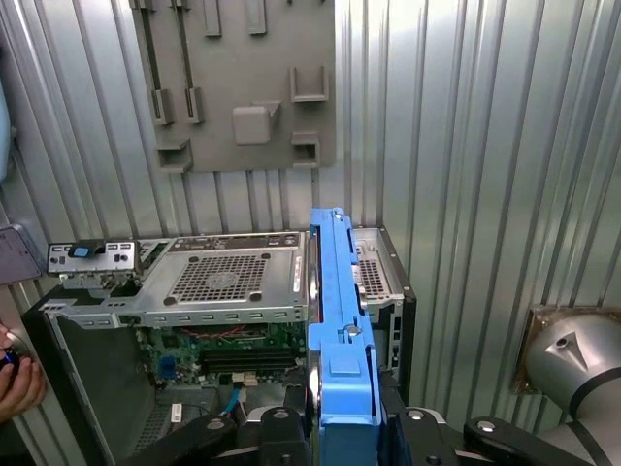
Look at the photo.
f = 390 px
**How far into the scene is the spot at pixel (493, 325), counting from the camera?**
Approx. 0.558 metres.

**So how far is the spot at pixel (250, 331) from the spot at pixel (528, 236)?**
Approx. 0.395 metres.

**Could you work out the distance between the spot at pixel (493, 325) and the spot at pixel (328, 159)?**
Approx. 0.347 metres.

